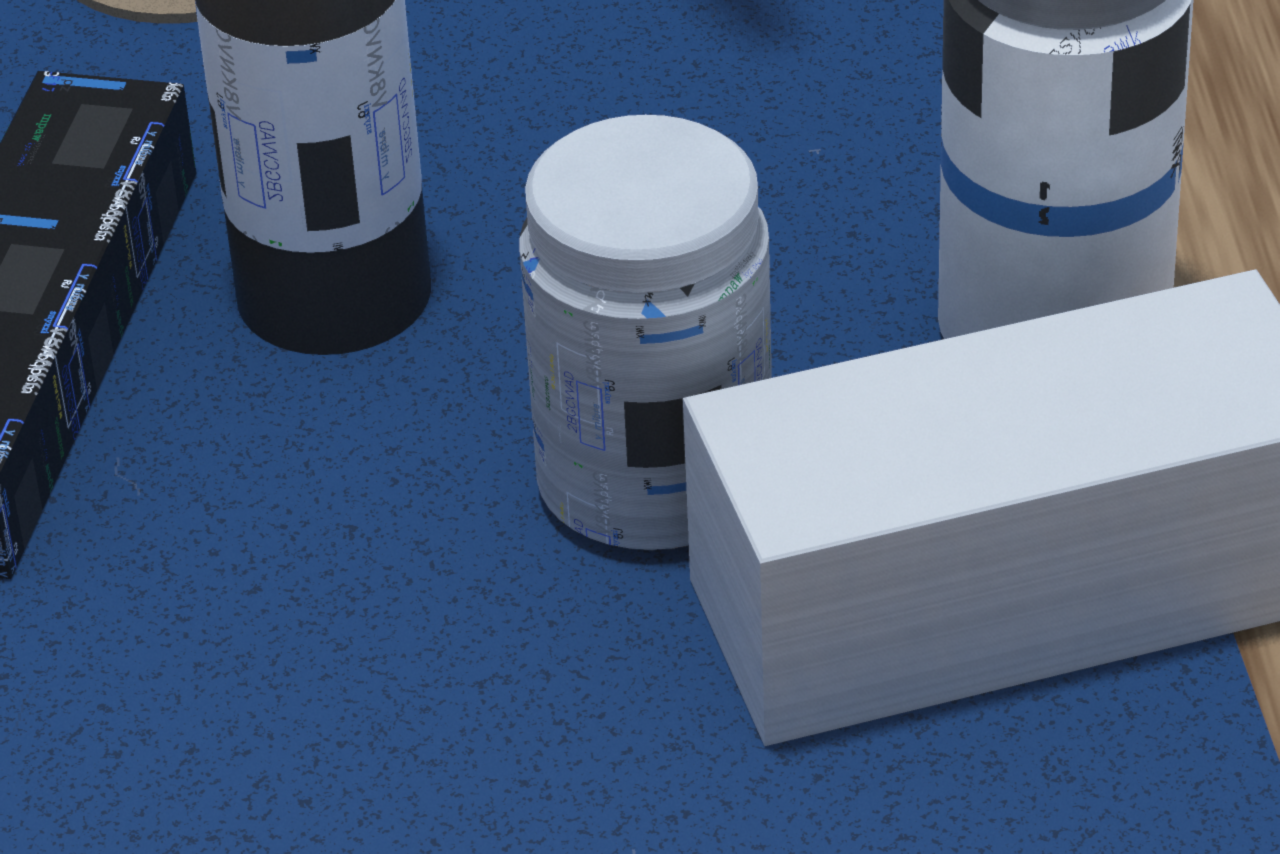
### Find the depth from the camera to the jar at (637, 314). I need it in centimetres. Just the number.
104.4

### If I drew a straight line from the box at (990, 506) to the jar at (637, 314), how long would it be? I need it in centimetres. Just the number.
10.9

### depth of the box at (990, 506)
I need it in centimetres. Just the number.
101.6

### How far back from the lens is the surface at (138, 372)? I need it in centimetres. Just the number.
117.6

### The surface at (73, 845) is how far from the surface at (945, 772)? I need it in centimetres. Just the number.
23.2

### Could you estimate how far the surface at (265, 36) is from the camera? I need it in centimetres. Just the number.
110.1

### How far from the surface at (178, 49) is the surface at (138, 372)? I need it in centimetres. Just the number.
16.5

